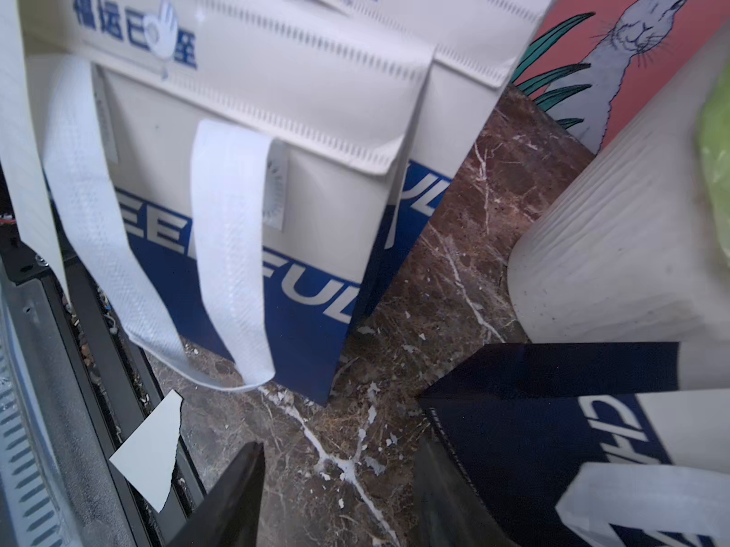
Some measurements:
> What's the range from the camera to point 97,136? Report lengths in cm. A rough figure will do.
11 cm.
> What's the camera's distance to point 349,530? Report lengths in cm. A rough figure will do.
26 cm.
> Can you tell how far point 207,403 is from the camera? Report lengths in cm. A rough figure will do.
28 cm.
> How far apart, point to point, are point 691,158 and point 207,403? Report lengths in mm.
405 mm.
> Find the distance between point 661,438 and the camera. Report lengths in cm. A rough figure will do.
15 cm.
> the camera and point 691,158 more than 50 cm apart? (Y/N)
N.
